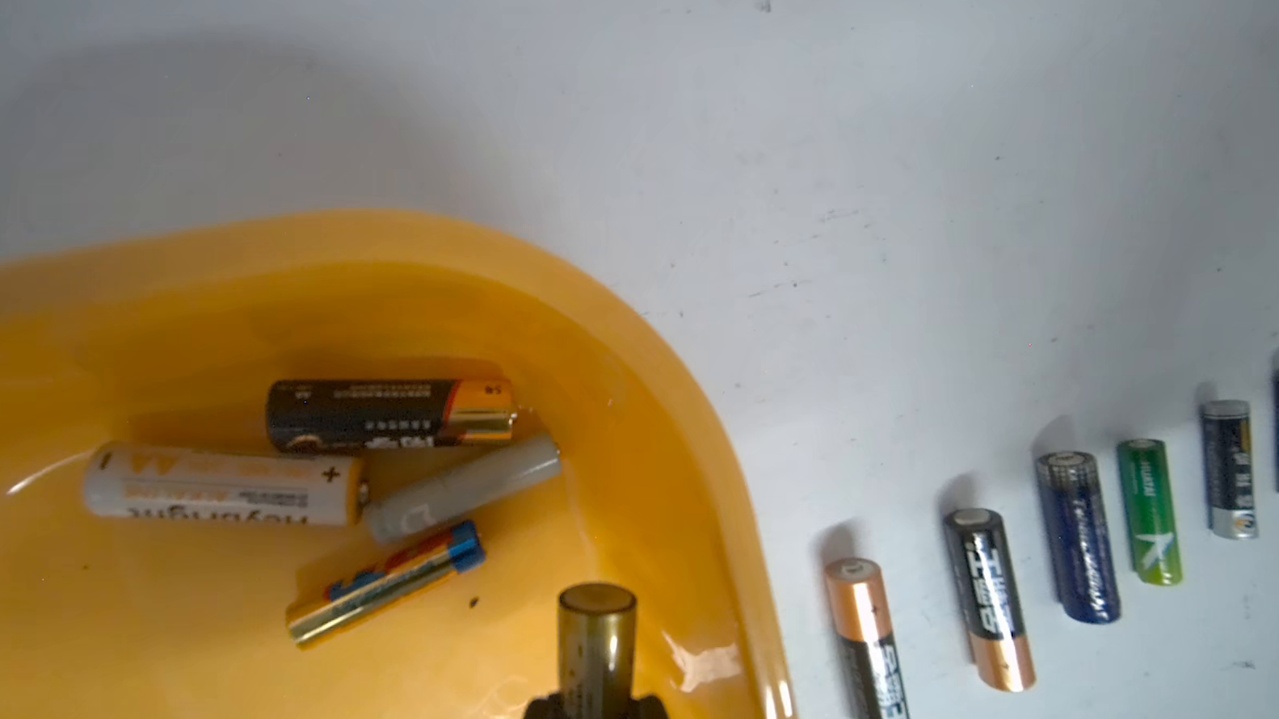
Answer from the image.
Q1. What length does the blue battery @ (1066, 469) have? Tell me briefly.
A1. I'd say 1.9 inches.

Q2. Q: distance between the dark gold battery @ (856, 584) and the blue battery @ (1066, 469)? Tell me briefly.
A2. Approximately 2.9 inches.

